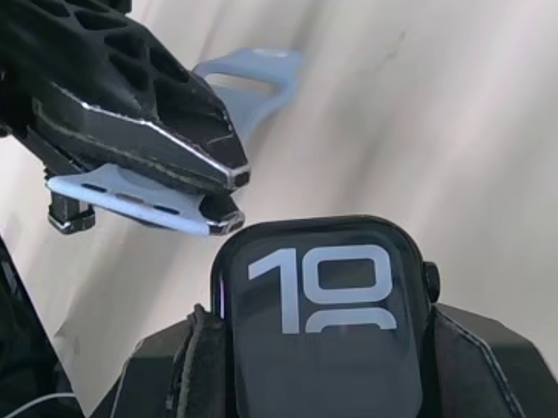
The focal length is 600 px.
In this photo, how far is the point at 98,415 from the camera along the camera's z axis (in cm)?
6.6

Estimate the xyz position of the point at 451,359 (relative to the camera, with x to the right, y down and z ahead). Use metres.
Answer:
(0.025, 0.022, 0.086)

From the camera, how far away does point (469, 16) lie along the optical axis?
19.9 centimetres

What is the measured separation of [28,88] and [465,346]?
0.104 meters

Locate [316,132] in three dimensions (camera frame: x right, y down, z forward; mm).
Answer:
(14, -29, 240)

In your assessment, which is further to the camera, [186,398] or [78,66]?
[78,66]

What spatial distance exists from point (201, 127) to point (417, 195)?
0.099 meters

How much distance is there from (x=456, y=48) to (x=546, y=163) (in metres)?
0.054

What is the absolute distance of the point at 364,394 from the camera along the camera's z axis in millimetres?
89

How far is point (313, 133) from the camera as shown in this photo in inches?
9.50

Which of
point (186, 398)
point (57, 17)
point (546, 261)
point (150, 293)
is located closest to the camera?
point (186, 398)

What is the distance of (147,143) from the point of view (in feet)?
0.368

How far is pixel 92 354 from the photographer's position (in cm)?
33.1

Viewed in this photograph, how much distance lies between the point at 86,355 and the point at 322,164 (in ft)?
0.627

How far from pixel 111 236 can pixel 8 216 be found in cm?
19.8

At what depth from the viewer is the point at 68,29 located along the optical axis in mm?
122

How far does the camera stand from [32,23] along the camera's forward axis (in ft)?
0.418

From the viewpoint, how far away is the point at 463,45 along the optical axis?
19.8cm

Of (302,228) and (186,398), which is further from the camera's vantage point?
(302,228)

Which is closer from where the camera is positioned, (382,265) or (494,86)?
(382,265)

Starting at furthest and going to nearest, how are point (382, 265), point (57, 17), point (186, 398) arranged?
point (57, 17) > point (382, 265) > point (186, 398)

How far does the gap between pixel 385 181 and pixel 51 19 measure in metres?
0.120

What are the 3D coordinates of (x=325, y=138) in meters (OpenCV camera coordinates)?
(0.018, -0.026, 0.235)
